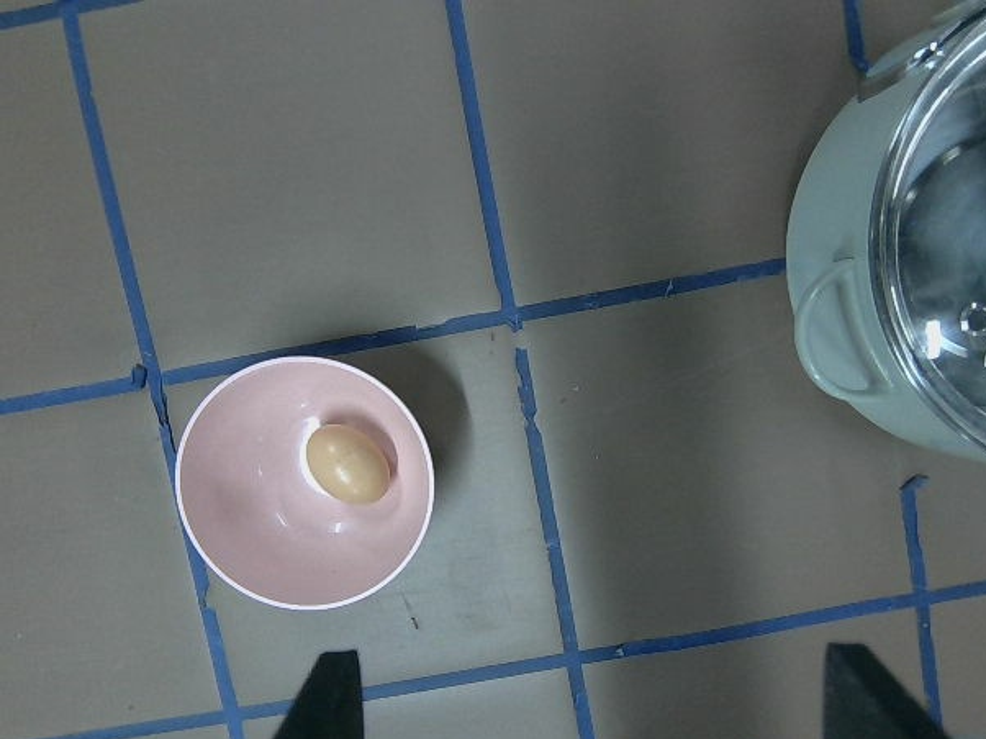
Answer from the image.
Does the egg lie within 20 cm of the gripper's fingertips in a direct line? Write 1 for yes and 0 for no.

0

Going from the egg at <348, 462> to the lid at <958, 241>, what are the camera-frame left/right, up/down and forward/back distances?

right: 36.6 cm / up: 13.3 cm / back: 1.6 cm

